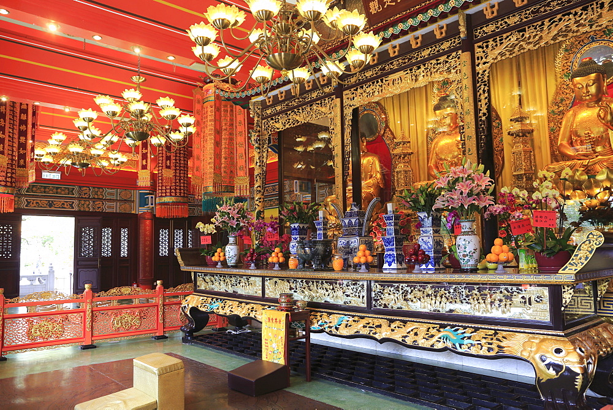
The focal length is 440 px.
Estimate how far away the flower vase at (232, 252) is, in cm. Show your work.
Opposite edges: (232, 235), (231, 267)
Real size ~ 37.8 cm
Size in the image = sqrt((232 - 231)**2 + (267 - 235)**2) = 32 px
Distance from the camera = focal length * real size / size in the image = 440 * 37.8 / 32 = 519.8 cm
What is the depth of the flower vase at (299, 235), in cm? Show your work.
Opposite edges: (297, 222), (296, 255)
Real size ~ 34.3 cm
Size in the image = sqrt((297 - 296)**2 + (255 - 222)**2) = 33 px
Distance from the camera = focal length * real size / size in the image = 440 * 34.3 / 33 = 457.3 cm
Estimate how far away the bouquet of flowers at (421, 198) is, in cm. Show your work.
Opposite edges: (396, 196), (438, 196)
Real size ~ 32.3 cm
Size in the image = 438 - 396 = 42 px
Distance from the camera = focal length * real size / size in the image = 440 * 32.3 / 42 = 338.4 cm
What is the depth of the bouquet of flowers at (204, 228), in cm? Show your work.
Opposite edges: (195, 227), (216, 229)
Real size ~ 25.8 cm
Size in the image = sqrt((216 - 195)**2 + (229 - 227)**2) = 21 px
Distance from the camera = focal length * real size / size in the image = 440 * 25.8 / 21 = 540.6 cm
